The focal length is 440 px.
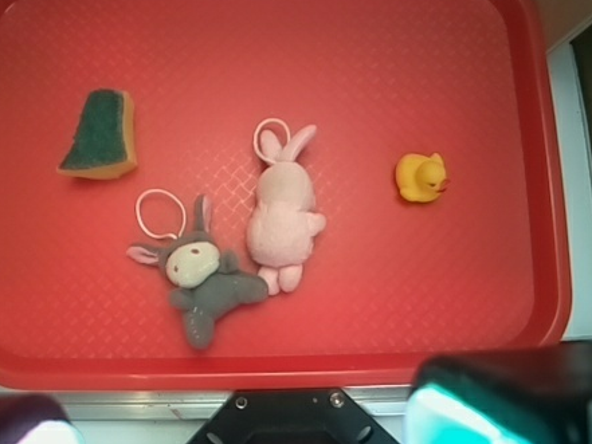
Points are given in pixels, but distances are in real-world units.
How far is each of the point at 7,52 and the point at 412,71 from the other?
0.285 m

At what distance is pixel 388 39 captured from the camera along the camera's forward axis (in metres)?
0.326

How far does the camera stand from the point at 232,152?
300mm

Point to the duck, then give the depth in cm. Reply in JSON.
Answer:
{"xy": [420, 179], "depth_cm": 29.9}

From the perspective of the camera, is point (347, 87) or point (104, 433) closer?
point (104, 433)

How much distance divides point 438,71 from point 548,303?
17.5 cm

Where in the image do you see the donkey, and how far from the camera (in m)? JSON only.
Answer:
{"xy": [199, 275], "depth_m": 0.264}

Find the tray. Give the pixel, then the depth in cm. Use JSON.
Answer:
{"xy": [406, 18], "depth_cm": 33.1}

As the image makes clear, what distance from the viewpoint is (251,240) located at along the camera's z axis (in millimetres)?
276

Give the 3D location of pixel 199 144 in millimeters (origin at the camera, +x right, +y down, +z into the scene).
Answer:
(-64, -53, 298)

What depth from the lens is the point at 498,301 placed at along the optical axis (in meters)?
0.301

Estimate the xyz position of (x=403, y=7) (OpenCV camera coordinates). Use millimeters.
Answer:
(77, -154, 332)

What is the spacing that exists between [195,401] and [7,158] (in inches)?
8.12

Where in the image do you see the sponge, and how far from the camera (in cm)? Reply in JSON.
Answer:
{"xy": [102, 134], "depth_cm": 26.2}

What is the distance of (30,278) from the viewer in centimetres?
27.0

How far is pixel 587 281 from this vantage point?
0.315 metres

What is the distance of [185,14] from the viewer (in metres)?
0.313

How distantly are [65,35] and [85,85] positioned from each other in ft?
0.136

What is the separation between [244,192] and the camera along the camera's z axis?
0.296 m
